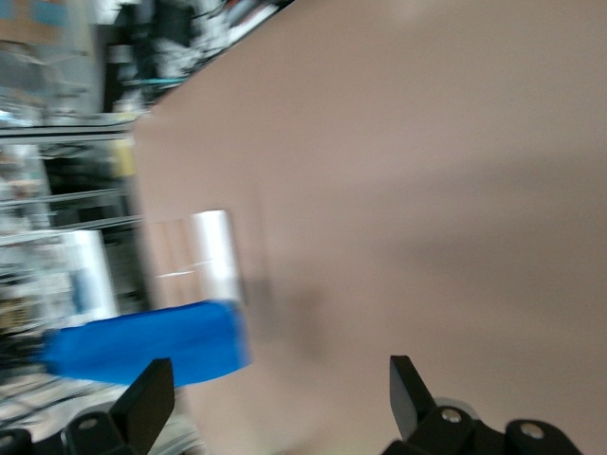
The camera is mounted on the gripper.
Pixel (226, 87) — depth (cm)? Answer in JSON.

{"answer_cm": 73.6}

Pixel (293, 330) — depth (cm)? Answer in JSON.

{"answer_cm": 72.0}

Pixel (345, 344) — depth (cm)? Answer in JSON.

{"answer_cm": 61.5}

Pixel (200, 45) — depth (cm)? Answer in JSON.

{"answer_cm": 79.2}

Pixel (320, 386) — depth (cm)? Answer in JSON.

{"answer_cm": 68.9}

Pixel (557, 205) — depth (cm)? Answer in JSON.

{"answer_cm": 35.6}

